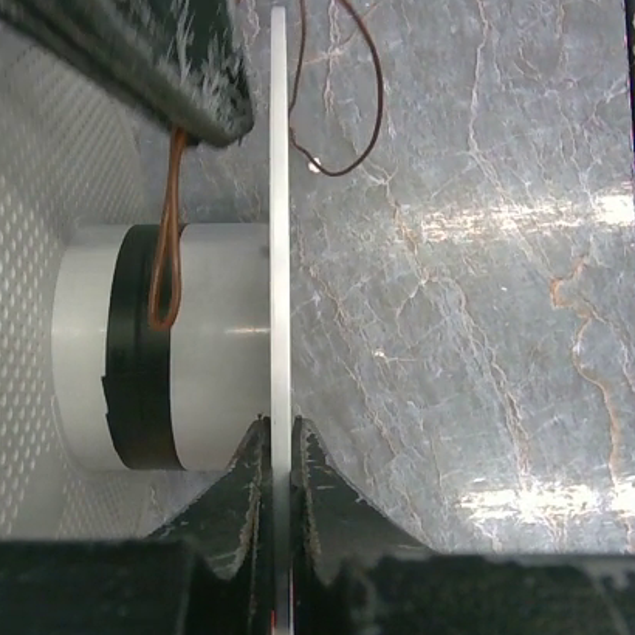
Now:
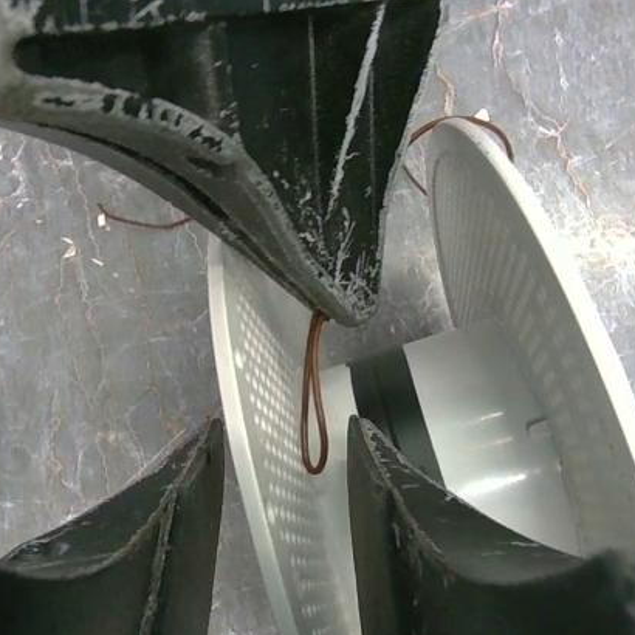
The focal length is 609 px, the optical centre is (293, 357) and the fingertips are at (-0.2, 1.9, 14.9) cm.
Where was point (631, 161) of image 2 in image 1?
[455, 210]
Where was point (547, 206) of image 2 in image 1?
[378, 254]
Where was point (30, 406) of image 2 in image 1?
out of view
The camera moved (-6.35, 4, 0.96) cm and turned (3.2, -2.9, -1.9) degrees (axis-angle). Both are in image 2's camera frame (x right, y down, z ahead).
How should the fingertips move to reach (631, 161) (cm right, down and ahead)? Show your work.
In image 1: (455, 210)
Lens distortion: small
With the camera's turn undone = (455, 210) rotated by (-3.2, 2.9, 1.9) degrees = (491, 250)
Parallax in x = 491 - 631 = -140 px
Pixels from centre = 491 - 293 = 198 px
Depth = (focal length * move right - pixels from centre * move ahead) / parallax = (609 * (-6.35) - 198 * 0.96) / (-140) = (-3867.15 - 190.08) / (-140) = -4057.23 / (-140) = 29.0 cm
Right of the camera: about 16.3 cm
Down from the camera: about -9.4 cm
From the fingertips = (right, down, depth) - fingertips = (16.3, -9.4, 29.0) - (-0.2, 1.9, 14.9) = (16.5, -11.3, 14.1) cm
Is that point where the fingertips would close? no
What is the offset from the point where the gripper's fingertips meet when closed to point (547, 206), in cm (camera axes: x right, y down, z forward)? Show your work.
In image 1: (378, 254)
Lens distortion: small
With the camera's turn undone = (378, 254) rotated by (-3.2, 2.9, 1.9) degrees = (412, 291)
Parallax in x = 412 - 547 = -135 px
Pixels from centre = 412 - 293 = 119 px
Depth = (focal length * move right - pixels from centre * move ahead) / parallax = (609 * (-6.35) - 119 * 0.96) / (-135) = (-3867.15 - 114.24) / (-135) = -3981.39 / (-135) = 29.5 cm
Right of the camera = (x - centre x) * depth / focal length = (547 - 293) * 29.5 / 609 = 12.3 cm
Down from the camera = (y - centre y) * depth / focal length = (206 - 357) * 29.5 / 609 = -7.3 cm
From the fingertips = (right, down, depth) - fingertips = (12.3, -7.3, 29.5) - (-0.2, 1.9, 14.9) = (12.5, -9.2, 14.6) cm
Is that point where the fingertips would close? no
